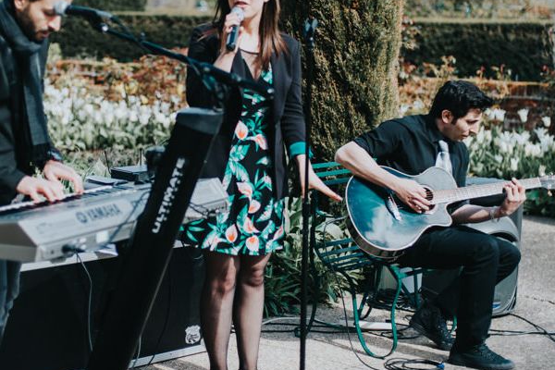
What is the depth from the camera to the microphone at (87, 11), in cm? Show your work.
Edges: (53, 8), (113, 15)
Real size across the view ≈ 16.3 cm
Apparent size = √((113 - 53)² + (15 - 8)²) = 60 px
Focal length ≈ 860 px
Depth = focal length × real size / apparent size = 860 × 16.3 / 60 = 233.6 cm
